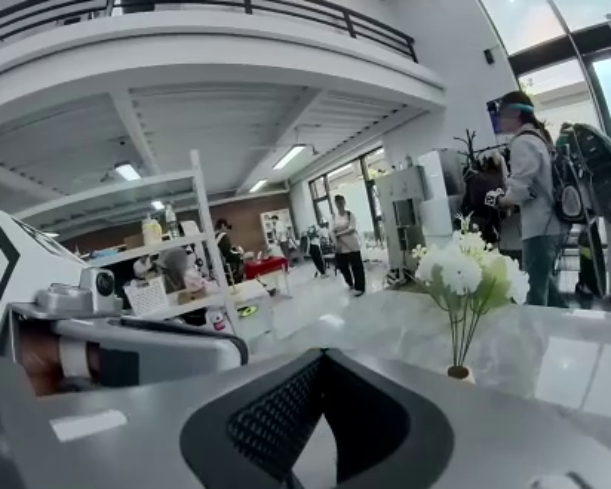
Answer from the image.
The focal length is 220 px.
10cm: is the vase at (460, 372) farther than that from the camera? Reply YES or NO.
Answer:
YES
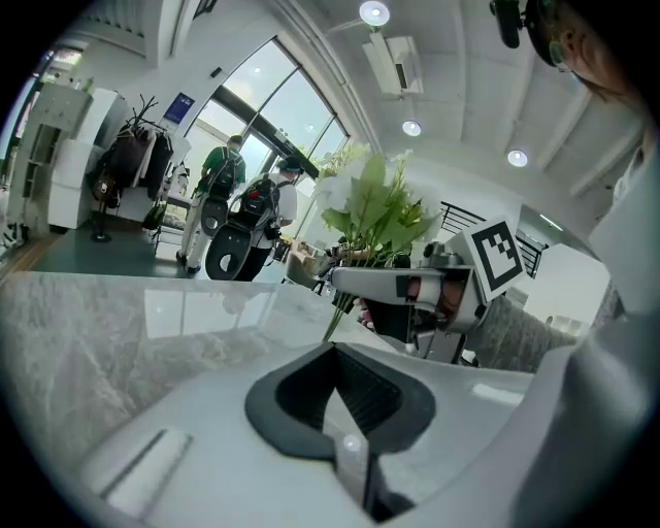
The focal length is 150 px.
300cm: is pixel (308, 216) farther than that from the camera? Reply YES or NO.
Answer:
YES
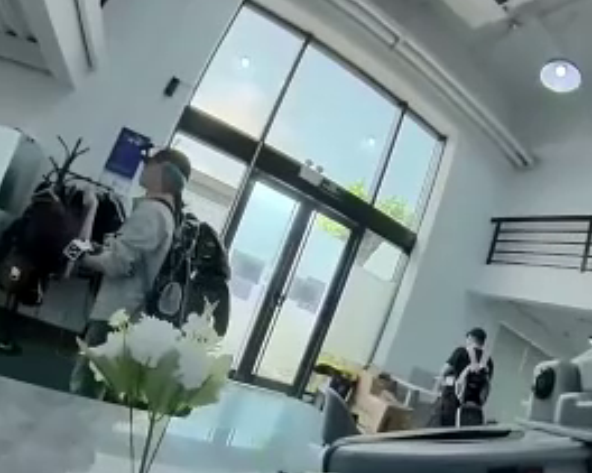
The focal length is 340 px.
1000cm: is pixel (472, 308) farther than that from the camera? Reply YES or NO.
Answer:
NO
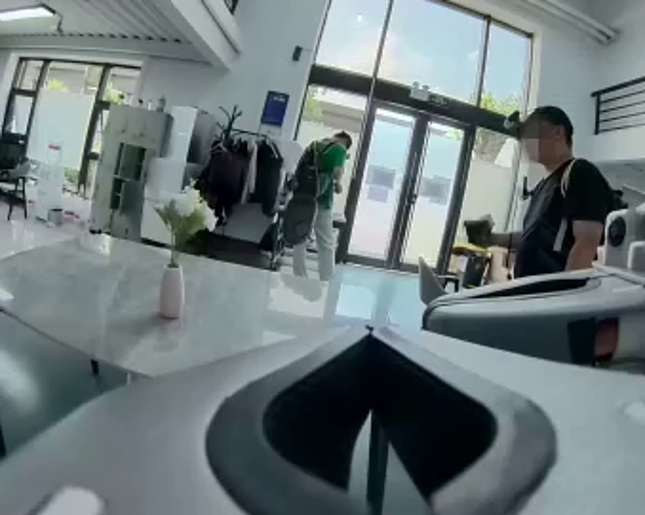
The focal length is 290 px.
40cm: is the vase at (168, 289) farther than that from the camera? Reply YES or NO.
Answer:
YES
